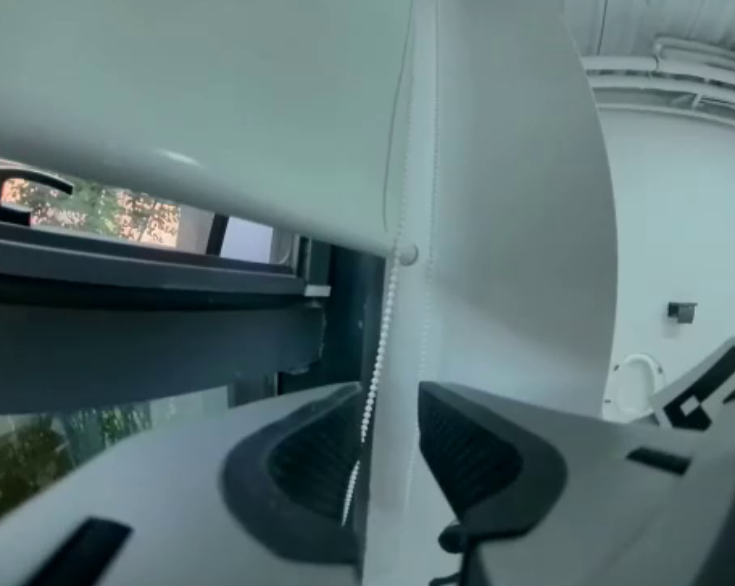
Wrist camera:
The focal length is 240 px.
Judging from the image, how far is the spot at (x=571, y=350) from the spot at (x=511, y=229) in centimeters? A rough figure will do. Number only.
12

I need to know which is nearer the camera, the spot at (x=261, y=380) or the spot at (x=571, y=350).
spot at (x=571, y=350)

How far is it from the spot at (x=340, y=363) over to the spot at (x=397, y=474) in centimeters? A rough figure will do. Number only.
16

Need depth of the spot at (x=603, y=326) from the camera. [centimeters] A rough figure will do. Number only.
15

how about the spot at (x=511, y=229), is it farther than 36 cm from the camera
no

